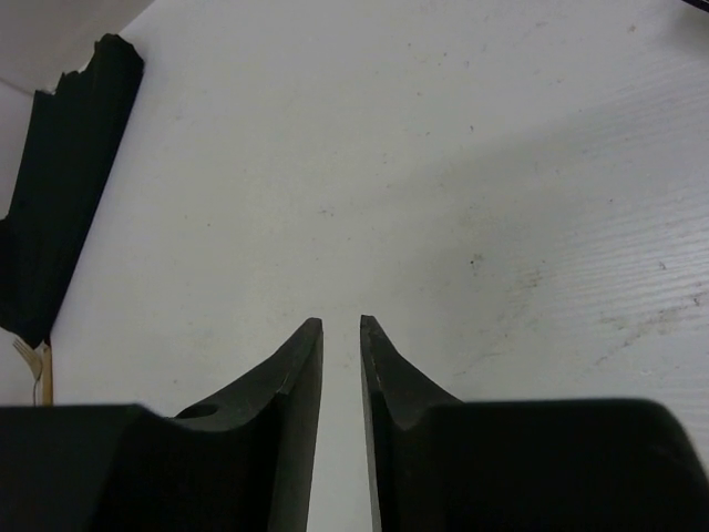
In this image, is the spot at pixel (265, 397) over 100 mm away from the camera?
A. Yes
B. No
B

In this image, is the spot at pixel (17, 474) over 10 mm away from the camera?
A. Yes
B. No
A

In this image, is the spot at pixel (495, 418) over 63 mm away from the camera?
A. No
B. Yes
A

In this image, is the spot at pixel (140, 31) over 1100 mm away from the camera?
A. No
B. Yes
A

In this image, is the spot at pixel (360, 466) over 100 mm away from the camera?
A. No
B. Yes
B

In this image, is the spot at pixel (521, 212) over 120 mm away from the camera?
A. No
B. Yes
B

